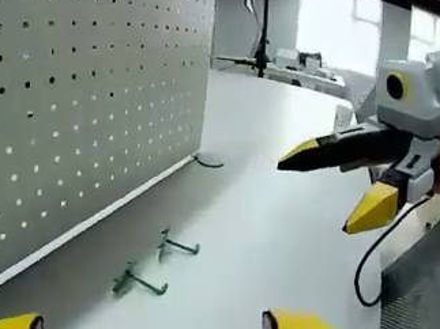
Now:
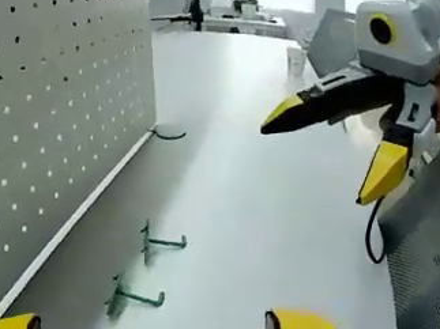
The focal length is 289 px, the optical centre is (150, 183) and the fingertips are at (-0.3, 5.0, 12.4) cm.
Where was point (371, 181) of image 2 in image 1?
[359, 211]
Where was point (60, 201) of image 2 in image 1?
[84, 200]
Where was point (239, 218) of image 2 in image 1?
[253, 240]
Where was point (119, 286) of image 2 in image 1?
[130, 269]
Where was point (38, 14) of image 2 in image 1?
[113, 32]
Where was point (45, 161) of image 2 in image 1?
[77, 161]
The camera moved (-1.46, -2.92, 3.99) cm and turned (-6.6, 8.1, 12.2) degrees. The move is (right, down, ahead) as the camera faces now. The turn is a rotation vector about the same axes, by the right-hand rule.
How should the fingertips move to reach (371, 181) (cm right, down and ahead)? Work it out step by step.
Same point in image 1: (359, 211)
Lens distortion: large, but it mostly cancels out here
Without the rotation = (359, 211) rotated by (6.6, -8.1, -12.2) degrees = (301, 140)
Disparity in x = 301 - 371 = -70 px
Pixels from centre = 301 - 150 = 151 px
Depth = (focal length * move right - pixels from centre * move ahead) / disparity = (289 * (-1.46) - 151 * 3.99) / (-70) = (-421.94 - 602.49) / (-70) = -1024.43 / (-70) = 14.6 cm
Right of the camera ~ 14.2 cm
Down from the camera ~ -0.1 cm
From the fingertips = (right, down, depth) - fingertips = (14.2, -0.1, 14.6) - (-0.3, 5.0, 12.4) = (14.5, -5.1, 2.2) cm
Would the fingertips close on that exact spot? no
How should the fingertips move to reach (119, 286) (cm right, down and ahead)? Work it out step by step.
Same point in image 1: (130, 269)
Lens distortion: small
Without the rotation = (130, 269) rotated by (6.6, -8.1, -12.2) degrees = (105, 242)
Disparity in y = 242 - 286 = -44 px
Pixels from centre = 242 - 183 = 59 px
Depth = (focal length * move down - pixels from centre * move ahead) / disparity = (289 * (-2.92) - 59 * 3.99) / (-44) = (-843.88 - 235.41) / (-44) = -1079.29 / (-44) = 24.5 cm
Right of the camera ~ -2.8 cm
Down from the camera ~ 9.2 cm
From the fingertips = (right, down, depth) - fingertips = (-2.8, 9.2, 24.5) - (-0.3, 5.0, 12.4) = (-2.5, 4.2, 12.1) cm
Would the fingertips close on that exact spot? no
